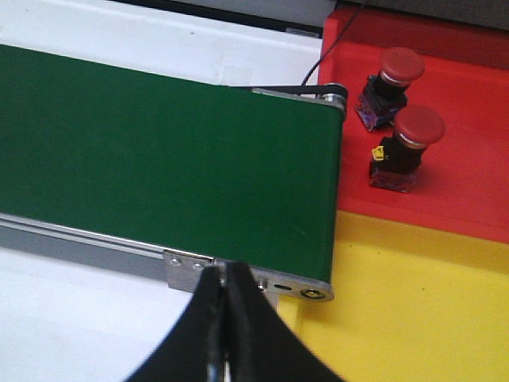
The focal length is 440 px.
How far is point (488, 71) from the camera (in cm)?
48.3
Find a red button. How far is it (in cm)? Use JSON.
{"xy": [400, 63], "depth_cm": 37.6}
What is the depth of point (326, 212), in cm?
30.7
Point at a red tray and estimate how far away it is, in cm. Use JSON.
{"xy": [460, 194], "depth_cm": 39.9}
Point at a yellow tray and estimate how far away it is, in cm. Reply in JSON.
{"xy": [413, 330], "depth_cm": 33.3}
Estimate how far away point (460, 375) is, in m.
0.318
